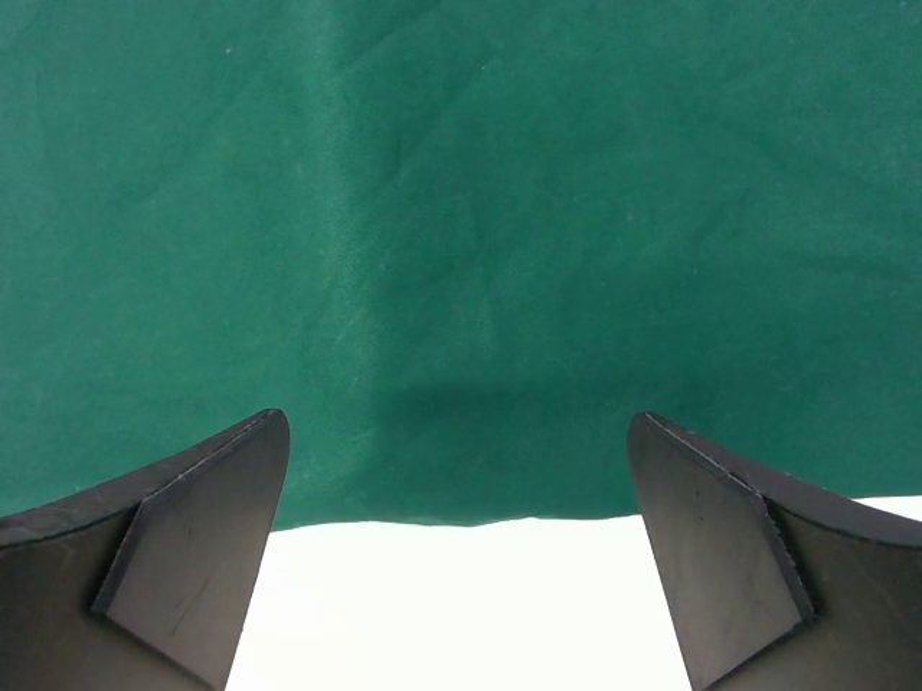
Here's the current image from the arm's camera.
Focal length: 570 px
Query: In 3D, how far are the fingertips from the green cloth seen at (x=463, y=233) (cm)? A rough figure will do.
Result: approx. 9 cm
